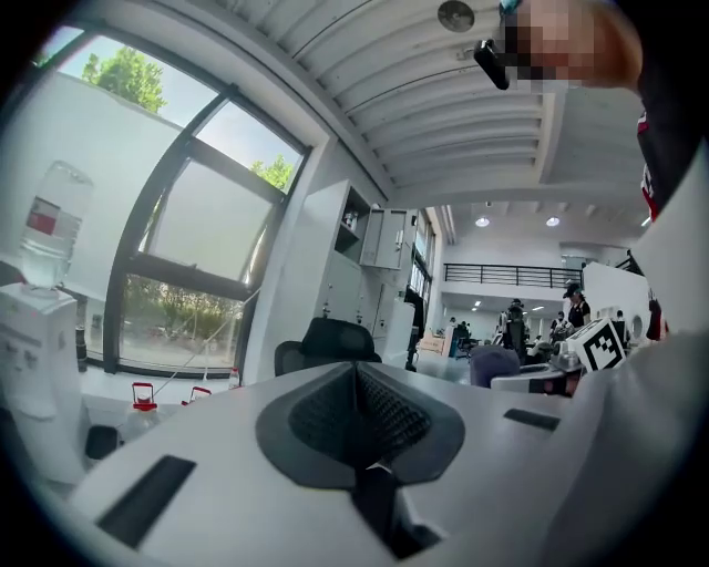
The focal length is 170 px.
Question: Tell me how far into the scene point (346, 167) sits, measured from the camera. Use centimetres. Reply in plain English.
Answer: The camera is 159 cm from point (346, 167).

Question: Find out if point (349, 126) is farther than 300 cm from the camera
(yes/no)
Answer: No

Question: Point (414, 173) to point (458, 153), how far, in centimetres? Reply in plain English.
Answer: About 62 cm, straight-line.

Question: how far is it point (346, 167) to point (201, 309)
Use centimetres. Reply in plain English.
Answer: Straight line: 185 cm.

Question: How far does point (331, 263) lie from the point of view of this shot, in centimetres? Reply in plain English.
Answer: Approximately 86 cm.

